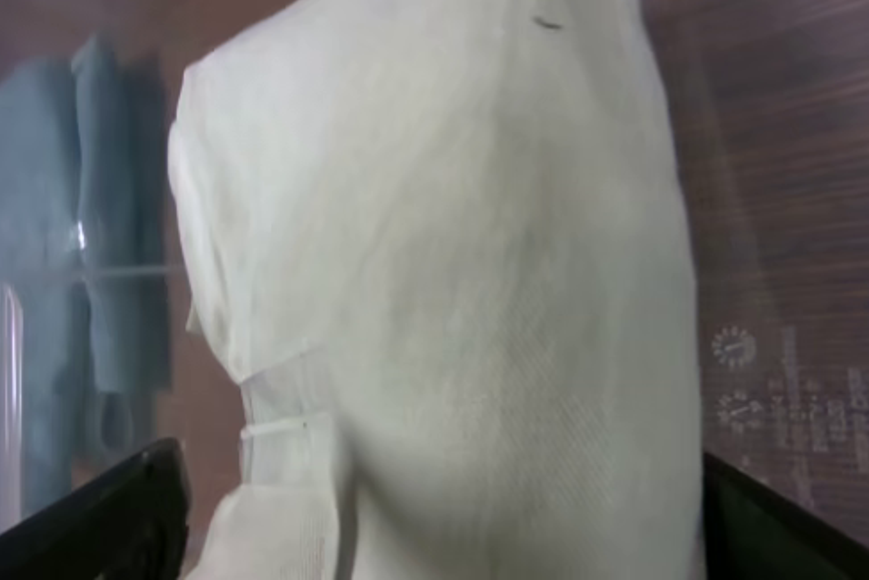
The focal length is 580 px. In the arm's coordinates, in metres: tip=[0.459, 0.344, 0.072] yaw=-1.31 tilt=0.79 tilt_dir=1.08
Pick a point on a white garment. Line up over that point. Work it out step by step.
White garment: at (425, 166)
Spot straight below the gripper: (436, 469)
Gap right in the image: about 0.000 m
Gap up in the image: about 0.050 m
Image right, in the arm's axes = (cos(yaw), sin(yaw)) = (cos(-1.31), sin(-1.31)) = (0.258, -0.966)
Image up, in the arm's axes = (-sin(yaw), cos(yaw)) = (0.966, 0.258)
Move = gap right * image right + gap up * image up = 0.000 * (0.258, -0.966) + 0.050 * (0.966, 0.258) = (0.048, 0.013) m
Goal = tip + move = (0.459, 0.344) + (0.048, 0.013) = (0.507, 0.357) m
Distance to move = sqrt(0.048^2 + 0.013^2) = 0.050 m
Already lined up (within 0.02 m)? 0.050 >= 0.02, so no
